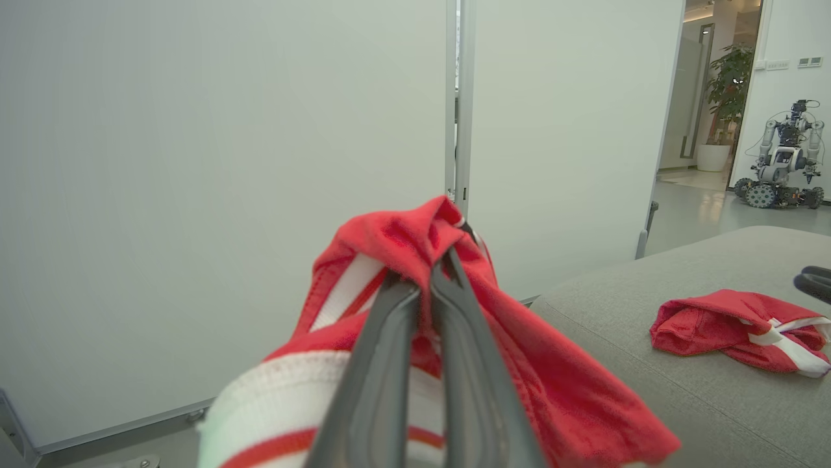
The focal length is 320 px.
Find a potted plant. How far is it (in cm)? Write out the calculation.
Location: (731, 67)
Endpoints: (713, 171), (735, 44)
Apparent size = √((735 − 713)² + (171 − 44)²) = 129 px
Physical size ≈ 151.8 cm
Depth = focal length × physical size / apparent size = 320 × 151.8 / 129 = 376.6 cm
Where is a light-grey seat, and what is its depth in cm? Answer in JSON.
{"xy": [745, 415], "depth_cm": 35.3}
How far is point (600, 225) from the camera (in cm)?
122.7
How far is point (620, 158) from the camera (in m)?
1.187
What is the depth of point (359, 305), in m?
0.090
